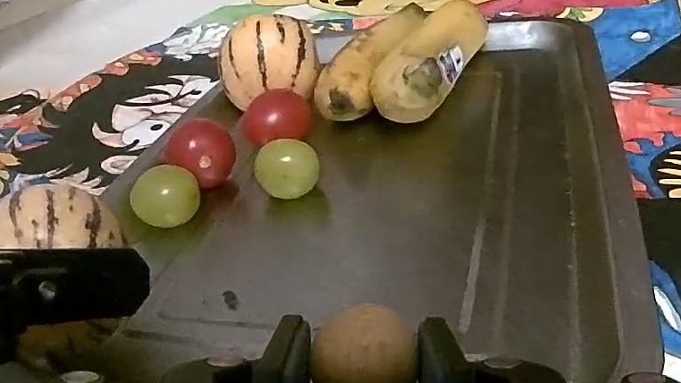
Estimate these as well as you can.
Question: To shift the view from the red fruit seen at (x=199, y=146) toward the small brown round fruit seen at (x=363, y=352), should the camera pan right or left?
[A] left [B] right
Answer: B

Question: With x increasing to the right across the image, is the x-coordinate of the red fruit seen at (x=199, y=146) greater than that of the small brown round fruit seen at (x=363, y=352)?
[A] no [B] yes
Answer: A

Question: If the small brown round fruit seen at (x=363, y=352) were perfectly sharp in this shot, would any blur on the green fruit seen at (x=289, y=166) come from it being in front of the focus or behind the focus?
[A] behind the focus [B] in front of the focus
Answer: A

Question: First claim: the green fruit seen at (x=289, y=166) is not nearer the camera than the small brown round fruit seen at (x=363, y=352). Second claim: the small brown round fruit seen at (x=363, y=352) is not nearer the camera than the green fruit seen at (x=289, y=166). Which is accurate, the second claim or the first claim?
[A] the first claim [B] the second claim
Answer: A

